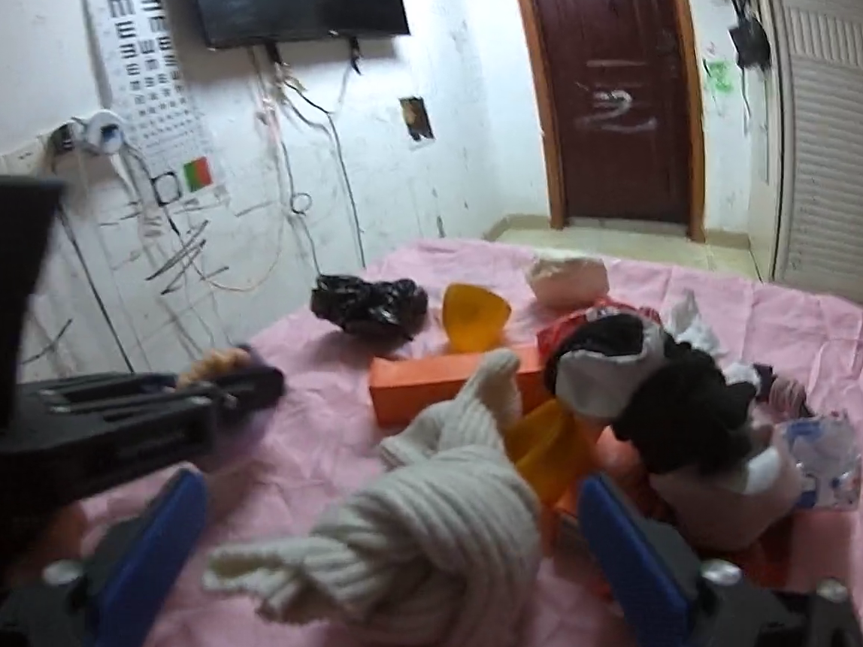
Find a yellow cup and give the pixel. Answer: (x=474, y=319)
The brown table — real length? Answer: I don't see any brown table in this image.
Find the black plastic bag. Give the pixel, then the depth in cm. Answer: (x=365, y=304), 28.8 centimetres
